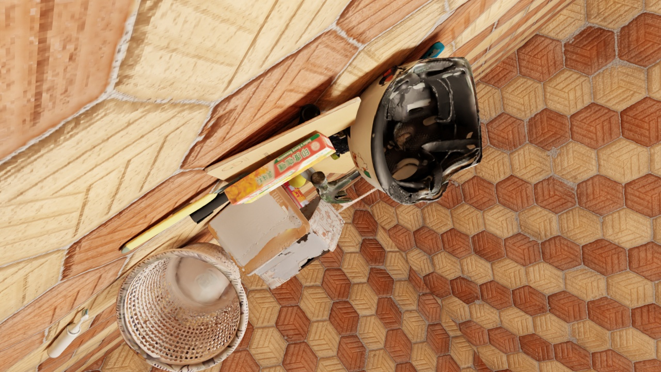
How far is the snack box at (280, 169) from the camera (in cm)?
67.8
